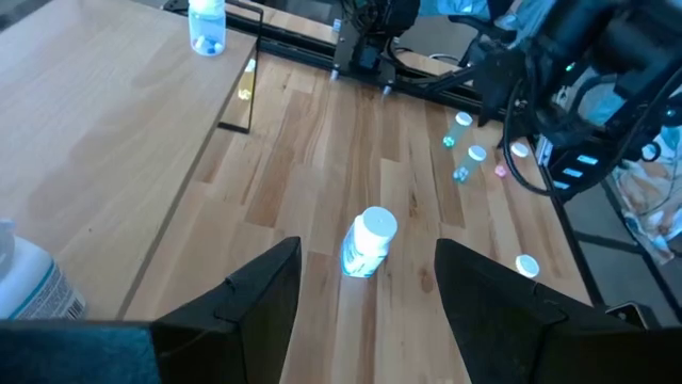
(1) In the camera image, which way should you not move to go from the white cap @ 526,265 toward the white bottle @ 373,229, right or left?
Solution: right
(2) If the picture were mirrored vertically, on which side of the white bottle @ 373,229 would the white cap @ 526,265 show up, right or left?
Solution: right
